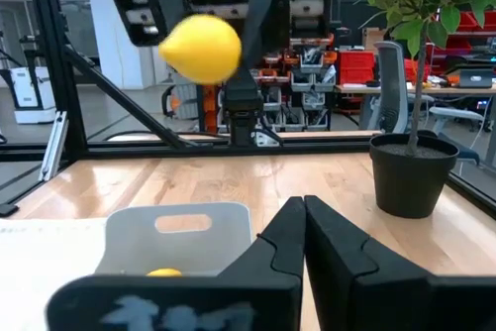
Input: need width of the yellow lemon at (200, 49)
Reply in plain English.
Output: In reality, the yellow lemon at (200, 49) is 4.6 centimetres wide.
Input: Can you tell how far the yellow lemon at (200, 49) is from the camera? Reply in plain English.
Output: The yellow lemon at (200, 49) is at a depth of 20.4 centimetres.
